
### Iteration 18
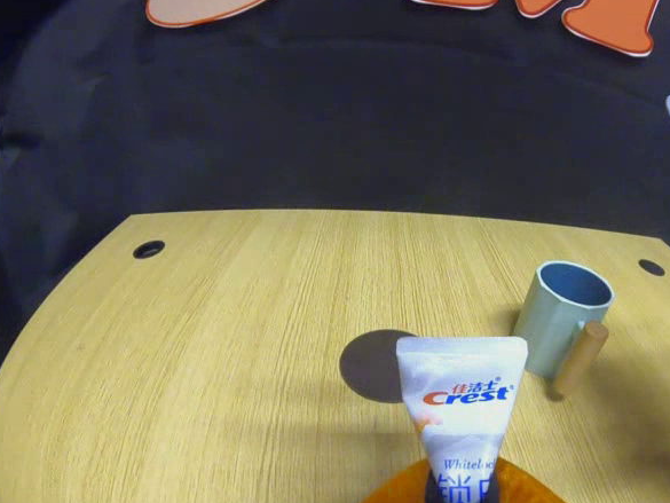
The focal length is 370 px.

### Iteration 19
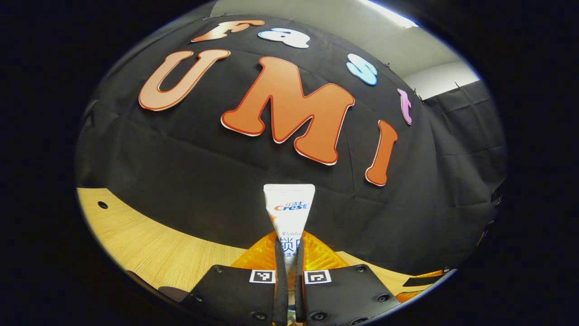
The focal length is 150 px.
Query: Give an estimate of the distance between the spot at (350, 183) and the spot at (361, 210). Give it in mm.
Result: 158 mm
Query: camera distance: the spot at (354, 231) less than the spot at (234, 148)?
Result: Nope
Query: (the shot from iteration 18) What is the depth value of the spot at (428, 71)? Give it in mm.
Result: 581 mm
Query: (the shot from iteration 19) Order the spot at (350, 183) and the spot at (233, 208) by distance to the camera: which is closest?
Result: The spot at (233, 208)
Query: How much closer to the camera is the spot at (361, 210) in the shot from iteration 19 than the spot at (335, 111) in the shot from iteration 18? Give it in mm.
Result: 123 mm
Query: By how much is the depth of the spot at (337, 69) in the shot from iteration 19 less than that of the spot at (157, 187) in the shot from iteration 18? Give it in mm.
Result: 311 mm
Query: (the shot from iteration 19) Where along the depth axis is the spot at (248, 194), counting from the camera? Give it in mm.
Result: 398 mm
